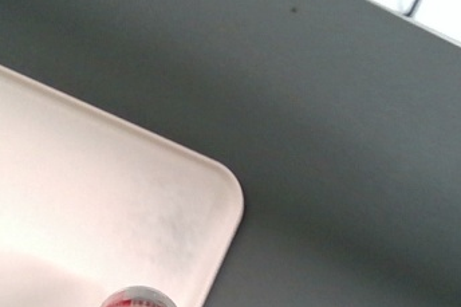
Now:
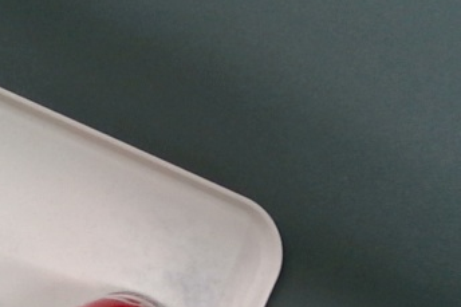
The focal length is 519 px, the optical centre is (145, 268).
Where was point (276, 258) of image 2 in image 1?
[239, 206]
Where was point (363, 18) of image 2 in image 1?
[303, 29]
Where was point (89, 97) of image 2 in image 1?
[103, 89]
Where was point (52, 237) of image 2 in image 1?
[78, 191]
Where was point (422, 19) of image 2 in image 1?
[347, 30]
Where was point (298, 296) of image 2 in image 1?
[256, 234]
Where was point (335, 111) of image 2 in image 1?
[283, 99]
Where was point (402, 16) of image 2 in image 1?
[332, 28]
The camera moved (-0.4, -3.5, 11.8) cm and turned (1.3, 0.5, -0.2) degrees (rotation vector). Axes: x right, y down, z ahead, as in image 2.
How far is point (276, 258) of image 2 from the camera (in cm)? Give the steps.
Same point in image 1: (239, 206)
Lens distortion: small
With the camera's turn undone = (239, 206) rotated by (-1.3, -0.5, 0.2) degrees = (234, 218)
Parallax in x = 234 − 276 = -42 px
Pixels from centre = 234 − 145 = 89 px
Depth = (focal length × move right − pixels from centre × move ahead) ÷ parallax = (519 × (-0.4) − 89 × 11.8) ÷ (-42) = (-207.6 − 1050.2) ÷ (-42) = -1257.8 ÷ (-42) = 29.9 cm
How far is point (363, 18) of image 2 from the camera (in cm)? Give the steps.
Same point in image 1: (303, 29)
Lens distortion: small
With the camera's turn undone = (303, 29) rotated by (-1.3, -0.5, 0.2) degrees = (297, 44)
Parallax in x = 297 − 363 = -66 px
Pixels from centre = 297 − 145 = 152 px
Depth = (focal length × move right − pixels from centre × move ahead) ÷ parallax = (519 × (-0.4) − 152 × 11.8) ÷ (-66) = (-207.6 − 1793.6) ÷ (-66) = -2001.2 ÷ (-66) = 30.3 cm
